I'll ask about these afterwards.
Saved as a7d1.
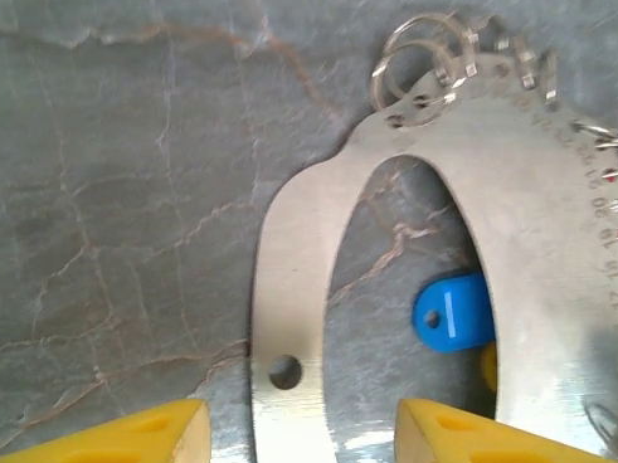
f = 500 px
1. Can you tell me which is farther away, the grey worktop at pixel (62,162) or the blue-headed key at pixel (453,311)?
the blue-headed key
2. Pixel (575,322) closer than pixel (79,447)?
no
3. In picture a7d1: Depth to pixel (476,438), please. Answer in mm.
approximately 74 mm
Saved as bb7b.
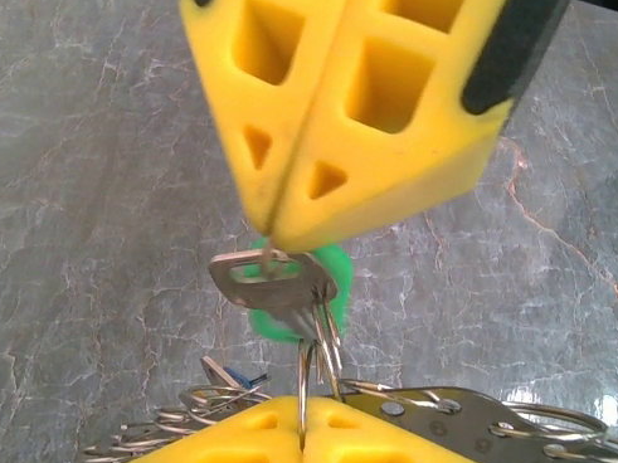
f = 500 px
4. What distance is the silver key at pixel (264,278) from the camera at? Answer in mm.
approximately 94 mm
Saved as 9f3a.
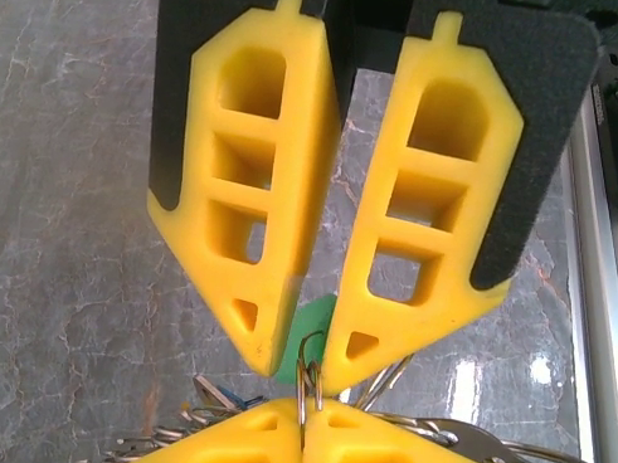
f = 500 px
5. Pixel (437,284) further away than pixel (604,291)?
no
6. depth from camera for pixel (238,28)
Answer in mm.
approximately 76 mm
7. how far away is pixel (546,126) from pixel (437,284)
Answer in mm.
approximately 28 mm
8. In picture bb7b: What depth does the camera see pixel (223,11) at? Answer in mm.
approximately 71 mm
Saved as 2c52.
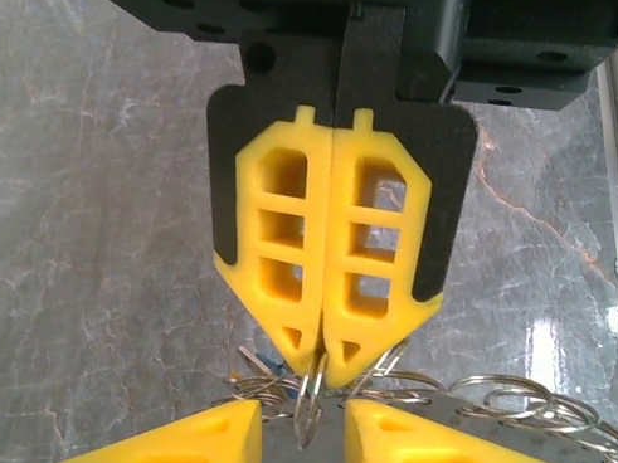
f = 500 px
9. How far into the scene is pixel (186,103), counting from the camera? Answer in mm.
approximately 361 mm
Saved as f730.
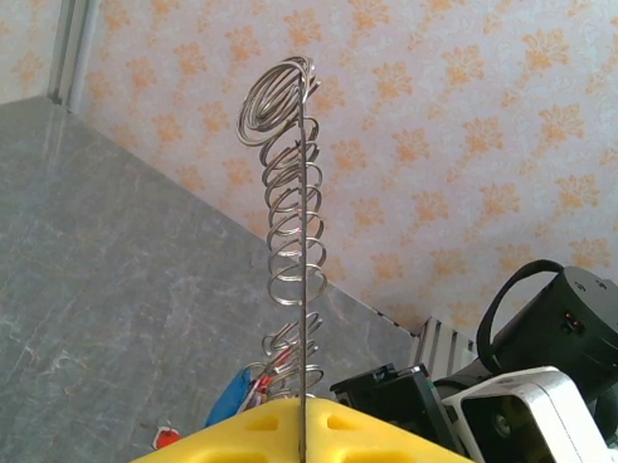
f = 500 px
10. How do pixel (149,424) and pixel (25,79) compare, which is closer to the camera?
pixel (149,424)
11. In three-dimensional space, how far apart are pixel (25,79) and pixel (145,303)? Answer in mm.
approximately 471 mm
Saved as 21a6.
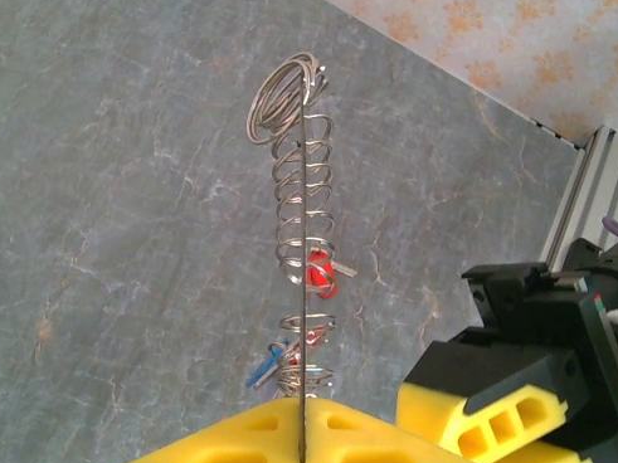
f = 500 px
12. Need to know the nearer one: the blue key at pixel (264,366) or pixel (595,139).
the blue key at pixel (264,366)
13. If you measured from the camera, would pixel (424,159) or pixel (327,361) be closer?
pixel (327,361)
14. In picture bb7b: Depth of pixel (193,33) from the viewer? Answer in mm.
approximately 74 mm
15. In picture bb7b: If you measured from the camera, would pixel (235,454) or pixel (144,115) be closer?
pixel (235,454)
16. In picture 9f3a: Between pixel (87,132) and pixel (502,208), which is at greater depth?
pixel (87,132)
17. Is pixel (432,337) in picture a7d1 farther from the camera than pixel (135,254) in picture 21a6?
no
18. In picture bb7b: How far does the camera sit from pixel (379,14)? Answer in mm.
approximately 64 mm
